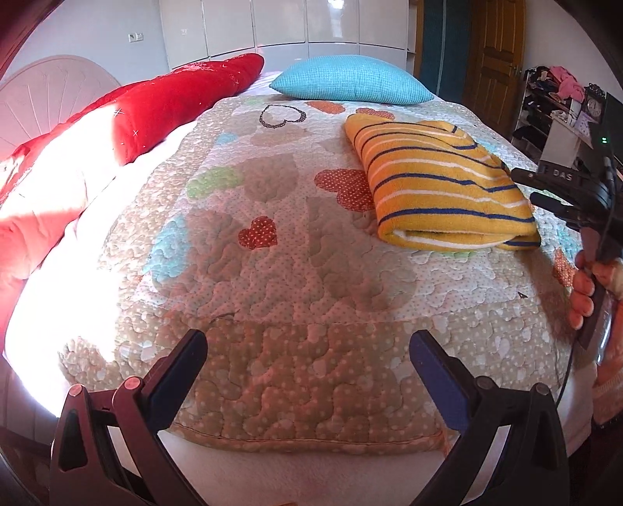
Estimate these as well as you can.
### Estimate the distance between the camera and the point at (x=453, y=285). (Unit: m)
0.178 m

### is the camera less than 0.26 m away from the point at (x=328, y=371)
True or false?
true

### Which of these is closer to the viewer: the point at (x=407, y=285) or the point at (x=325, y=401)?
the point at (x=325, y=401)

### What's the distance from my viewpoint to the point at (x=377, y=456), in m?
0.104 m

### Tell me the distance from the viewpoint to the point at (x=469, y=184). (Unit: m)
0.195 m

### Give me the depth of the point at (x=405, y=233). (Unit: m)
0.193 m

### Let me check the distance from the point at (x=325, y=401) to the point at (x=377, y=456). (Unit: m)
0.052 m

